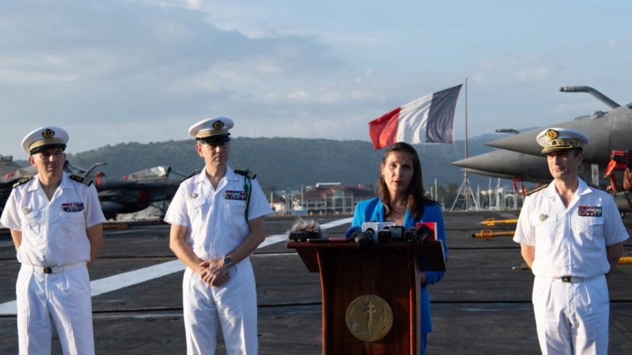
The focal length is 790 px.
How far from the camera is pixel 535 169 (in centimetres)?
2691

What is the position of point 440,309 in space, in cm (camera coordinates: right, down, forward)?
(144, 154, 922)

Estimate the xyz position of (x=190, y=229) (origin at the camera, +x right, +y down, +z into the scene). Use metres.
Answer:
(-0.81, 0.34, 5.14)

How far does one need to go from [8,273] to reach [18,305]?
9.83 metres

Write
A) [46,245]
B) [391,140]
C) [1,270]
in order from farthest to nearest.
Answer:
[391,140], [1,270], [46,245]

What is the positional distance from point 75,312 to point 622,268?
1056 centimetres

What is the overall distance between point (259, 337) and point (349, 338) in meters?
3.54

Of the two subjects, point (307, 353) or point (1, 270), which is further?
point (1, 270)

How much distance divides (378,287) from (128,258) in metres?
13.8

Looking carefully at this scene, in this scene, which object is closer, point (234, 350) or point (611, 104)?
point (234, 350)

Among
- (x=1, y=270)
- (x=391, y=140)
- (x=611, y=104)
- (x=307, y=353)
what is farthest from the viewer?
(x=391, y=140)

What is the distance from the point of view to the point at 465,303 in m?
9.61

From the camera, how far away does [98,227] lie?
5668mm

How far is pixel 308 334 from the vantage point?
305 inches

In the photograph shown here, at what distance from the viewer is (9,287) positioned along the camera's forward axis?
12289 mm

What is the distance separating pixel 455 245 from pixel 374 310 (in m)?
15.3

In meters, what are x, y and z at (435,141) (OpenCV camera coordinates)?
(4.04, -1.21, 26.88)

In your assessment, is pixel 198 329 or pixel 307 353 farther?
pixel 307 353

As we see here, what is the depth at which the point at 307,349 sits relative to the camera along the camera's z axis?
706 centimetres

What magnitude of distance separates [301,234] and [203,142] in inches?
48.8

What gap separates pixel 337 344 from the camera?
4.27 m

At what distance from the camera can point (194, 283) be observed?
4.94m

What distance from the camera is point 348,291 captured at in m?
4.27
